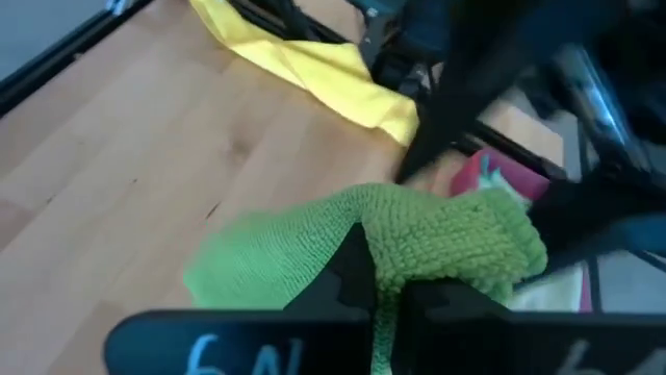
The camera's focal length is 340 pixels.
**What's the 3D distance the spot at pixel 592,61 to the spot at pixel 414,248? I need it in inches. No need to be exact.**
Roughly 4 inches in a straight line.

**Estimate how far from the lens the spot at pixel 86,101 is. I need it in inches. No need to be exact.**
Approximately 15 inches.

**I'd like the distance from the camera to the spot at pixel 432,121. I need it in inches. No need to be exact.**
It's roughly 5 inches from the lens.

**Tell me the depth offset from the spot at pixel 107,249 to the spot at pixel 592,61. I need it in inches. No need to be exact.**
Close to -8 inches.

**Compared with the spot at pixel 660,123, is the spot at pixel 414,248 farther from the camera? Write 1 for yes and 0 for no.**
0

